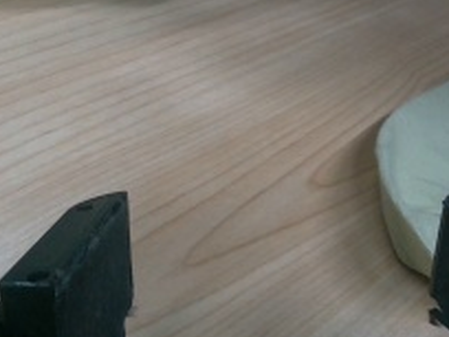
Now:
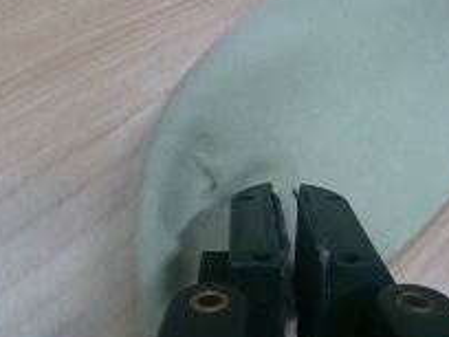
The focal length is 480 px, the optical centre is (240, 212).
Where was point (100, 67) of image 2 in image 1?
out of view
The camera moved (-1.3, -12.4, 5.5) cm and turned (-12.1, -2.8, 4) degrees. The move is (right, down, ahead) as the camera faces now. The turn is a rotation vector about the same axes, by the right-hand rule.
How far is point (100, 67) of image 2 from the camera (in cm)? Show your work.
Match in image 1: out of view, so can't triangulate
Depth by eye ≈ 12.6 cm
